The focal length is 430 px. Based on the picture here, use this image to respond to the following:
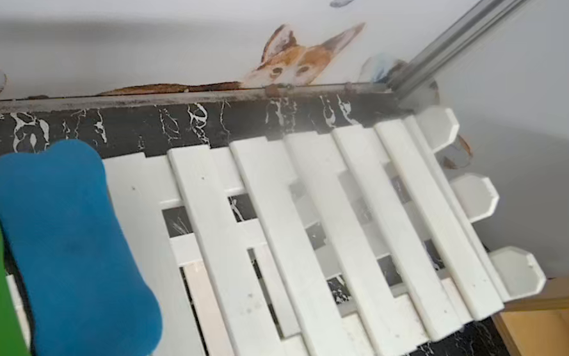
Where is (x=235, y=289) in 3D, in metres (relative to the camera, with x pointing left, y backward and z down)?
(0.019, -0.161, 0.039)

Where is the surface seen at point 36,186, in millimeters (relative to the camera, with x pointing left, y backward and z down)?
(76, -119, 2)

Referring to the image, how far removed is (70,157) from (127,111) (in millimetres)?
386

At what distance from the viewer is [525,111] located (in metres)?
0.72

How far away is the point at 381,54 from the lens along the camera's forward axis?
718mm

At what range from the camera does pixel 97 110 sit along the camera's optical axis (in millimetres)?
470

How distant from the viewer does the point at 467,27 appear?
2.393 ft

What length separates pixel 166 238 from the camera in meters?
0.15

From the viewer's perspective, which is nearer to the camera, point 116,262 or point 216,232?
point 116,262

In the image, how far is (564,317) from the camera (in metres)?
0.62

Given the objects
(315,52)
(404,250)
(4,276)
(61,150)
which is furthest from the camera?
(315,52)

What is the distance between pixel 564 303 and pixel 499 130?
28.6 cm

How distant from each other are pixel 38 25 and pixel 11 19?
2.5 cm

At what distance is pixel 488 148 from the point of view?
75.6cm

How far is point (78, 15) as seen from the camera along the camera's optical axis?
1.248ft

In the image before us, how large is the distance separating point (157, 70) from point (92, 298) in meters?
0.44

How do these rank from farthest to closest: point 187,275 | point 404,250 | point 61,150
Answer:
point 404,250, point 187,275, point 61,150

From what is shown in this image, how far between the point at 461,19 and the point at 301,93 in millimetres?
254

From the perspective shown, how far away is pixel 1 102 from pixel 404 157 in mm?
415

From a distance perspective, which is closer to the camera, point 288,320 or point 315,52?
point 288,320

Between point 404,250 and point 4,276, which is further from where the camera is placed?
point 404,250

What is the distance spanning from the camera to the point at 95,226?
12.2 centimetres

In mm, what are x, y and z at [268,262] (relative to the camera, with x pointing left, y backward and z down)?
(8, -178, 32)
